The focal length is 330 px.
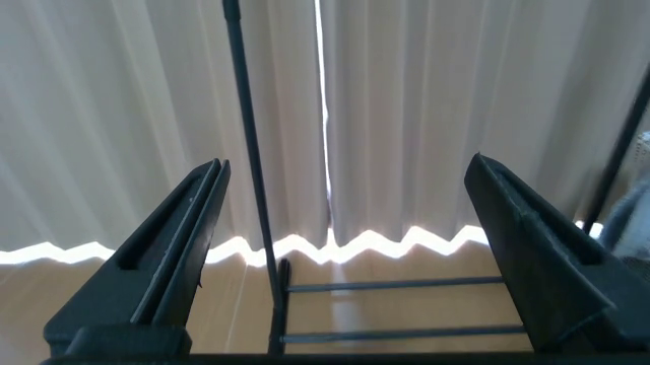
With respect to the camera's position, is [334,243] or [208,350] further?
[334,243]

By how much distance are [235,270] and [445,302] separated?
0.690 m

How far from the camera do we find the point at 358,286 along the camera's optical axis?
1039 mm

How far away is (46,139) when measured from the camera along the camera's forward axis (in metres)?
0.956

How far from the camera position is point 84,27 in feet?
2.657

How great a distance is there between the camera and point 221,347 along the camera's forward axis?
2.945 feet

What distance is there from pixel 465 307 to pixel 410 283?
0.554 feet

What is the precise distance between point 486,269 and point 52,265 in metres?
1.524

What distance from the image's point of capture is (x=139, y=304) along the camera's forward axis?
0.373 ft

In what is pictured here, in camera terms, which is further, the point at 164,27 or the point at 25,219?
the point at 25,219

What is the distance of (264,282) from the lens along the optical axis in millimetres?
1078

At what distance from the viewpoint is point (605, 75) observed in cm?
88.1

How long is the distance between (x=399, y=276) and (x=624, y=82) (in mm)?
836

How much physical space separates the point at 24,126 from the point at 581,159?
1.659 meters

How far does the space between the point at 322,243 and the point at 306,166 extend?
11.76 inches

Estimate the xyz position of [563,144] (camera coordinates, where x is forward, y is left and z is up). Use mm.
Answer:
(988, -741, 112)

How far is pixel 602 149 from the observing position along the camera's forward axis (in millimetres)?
980

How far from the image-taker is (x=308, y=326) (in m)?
0.929

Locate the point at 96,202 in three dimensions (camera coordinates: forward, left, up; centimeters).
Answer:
(107.5, 73.0, -6.9)

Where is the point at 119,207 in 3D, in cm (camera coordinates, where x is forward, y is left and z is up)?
(108.7, 66.4, -8.6)

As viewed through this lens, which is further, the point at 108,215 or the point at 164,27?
the point at 108,215
